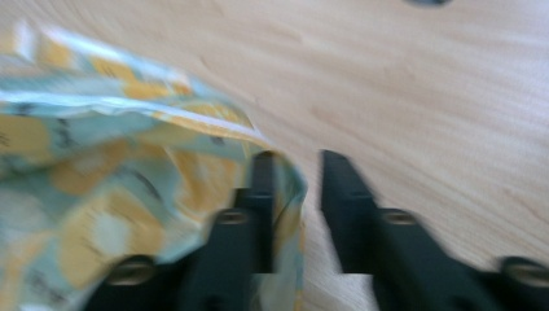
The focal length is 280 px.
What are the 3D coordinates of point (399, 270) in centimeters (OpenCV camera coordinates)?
(2.6, 2.4, 5.8)

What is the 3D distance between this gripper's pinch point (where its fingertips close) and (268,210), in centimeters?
3.7

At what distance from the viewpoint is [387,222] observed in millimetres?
70

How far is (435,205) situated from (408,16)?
0.15 meters

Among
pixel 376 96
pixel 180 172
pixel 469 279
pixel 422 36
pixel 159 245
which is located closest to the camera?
pixel 469 279

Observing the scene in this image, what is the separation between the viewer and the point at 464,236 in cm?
14.2

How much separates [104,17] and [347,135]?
0.22 meters

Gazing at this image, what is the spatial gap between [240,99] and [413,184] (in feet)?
0.38

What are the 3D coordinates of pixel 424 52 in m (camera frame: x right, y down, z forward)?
(0.107, -0.073, 0.197)

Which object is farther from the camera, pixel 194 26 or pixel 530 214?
pixel 194 26

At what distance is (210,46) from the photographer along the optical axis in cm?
20.8

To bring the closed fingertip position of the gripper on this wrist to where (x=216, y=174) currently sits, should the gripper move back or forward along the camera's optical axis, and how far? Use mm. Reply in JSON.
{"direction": "forward", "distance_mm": 39}

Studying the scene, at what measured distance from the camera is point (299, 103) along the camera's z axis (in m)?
0.18

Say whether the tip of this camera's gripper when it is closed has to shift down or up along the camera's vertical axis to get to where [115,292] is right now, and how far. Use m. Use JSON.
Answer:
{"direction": "down", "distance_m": 0.018}

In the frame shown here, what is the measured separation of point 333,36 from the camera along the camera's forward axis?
20.8cm

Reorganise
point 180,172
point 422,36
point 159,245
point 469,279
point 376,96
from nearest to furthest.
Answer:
point 469,279 → point 159,245 → point 180,172 → point 376,96 → point 422,36

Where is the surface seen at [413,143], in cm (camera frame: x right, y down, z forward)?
(8.3, -0.8, 16.6)

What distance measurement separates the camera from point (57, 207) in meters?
0.14

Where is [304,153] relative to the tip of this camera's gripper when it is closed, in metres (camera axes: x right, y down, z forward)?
(0.010, -0.010, 0.054)

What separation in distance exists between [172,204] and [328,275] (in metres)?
0.09

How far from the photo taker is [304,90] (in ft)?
0.61

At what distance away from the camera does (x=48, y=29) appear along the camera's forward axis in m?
0.22

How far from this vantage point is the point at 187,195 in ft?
0.48

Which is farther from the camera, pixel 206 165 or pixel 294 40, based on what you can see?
pixel 294 40

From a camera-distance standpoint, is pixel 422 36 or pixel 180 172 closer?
pixel 180 172

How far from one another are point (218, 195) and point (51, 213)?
8.4 cm
